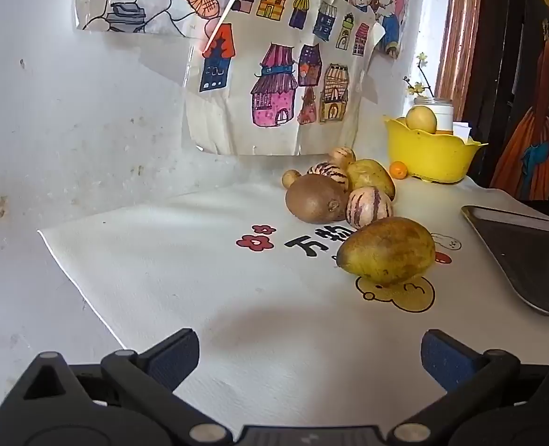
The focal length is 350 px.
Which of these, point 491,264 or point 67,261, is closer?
point 67,261

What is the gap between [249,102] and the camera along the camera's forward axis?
1.359 feet

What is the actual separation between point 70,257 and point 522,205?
769mm

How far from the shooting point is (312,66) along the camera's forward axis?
18.38 inches

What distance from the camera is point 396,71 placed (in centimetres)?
66.4

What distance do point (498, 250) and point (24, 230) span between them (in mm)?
486

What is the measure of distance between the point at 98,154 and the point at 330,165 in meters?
0.260

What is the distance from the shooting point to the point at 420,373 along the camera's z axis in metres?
0.170

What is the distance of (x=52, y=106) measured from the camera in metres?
0.247

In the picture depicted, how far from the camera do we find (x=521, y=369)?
0.071 metres

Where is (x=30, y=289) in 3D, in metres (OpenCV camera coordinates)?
(-0.234, 0.057, 0.266)

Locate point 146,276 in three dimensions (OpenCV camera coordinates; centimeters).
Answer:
(-9.1, 3.6, 23.2)

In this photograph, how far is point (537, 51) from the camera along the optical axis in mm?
809

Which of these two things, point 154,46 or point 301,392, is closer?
point 301,392

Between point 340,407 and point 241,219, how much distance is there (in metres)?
0.229

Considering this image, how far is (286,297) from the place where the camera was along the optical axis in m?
0.230

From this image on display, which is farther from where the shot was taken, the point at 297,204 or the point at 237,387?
the point at 297,204

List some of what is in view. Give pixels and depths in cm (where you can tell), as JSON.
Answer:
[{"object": "yellow bowl", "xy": [431, 155], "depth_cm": 57.6}, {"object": "small orange", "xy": [398, 170]}, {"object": "yellow fruit", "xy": [421, 119], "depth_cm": 55.2}, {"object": "yellow-green mango", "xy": [385, 252], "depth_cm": 23.8}, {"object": "white printed cloth", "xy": [194, 279], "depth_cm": 23.8}, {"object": "brown kiwi", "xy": [316, 198], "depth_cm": 33.0}]
